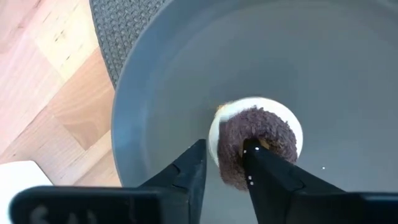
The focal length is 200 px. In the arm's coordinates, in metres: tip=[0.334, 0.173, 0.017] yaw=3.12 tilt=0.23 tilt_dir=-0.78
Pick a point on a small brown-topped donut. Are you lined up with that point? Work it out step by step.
Small brown-topped donut: at (263, 123)
Where the gripper would land: (219, 149)
Gap right in the image ~ 0.022 m
Gap up in the image ~ 0.018 m
Image right, in the arm's axes = (cos(yaw), sin(yaw)) = (cos(3.12), sin(3.12)) = (-1.000, 0.022)
Image up, in the arm's axes = (-sin(yaw), cos(yaw)) = (-0.022, -1.000)
Move = gap right * image right + gap up * image up = 0.022 * (-1.000, 0.022) + 0.018 * (-0.022, -1.000) = (-0.022, -0.018) m
New position = tip + move = (0.334, 0.173) + (-0.022, -0.018) = (0.312, 0.155) m
Distance to move = sqrt((-0.022)**2 + (-0.018)**2) = 0.028 m
Lined up (within 0.02 m)? 0.028 >= 0.02, so no
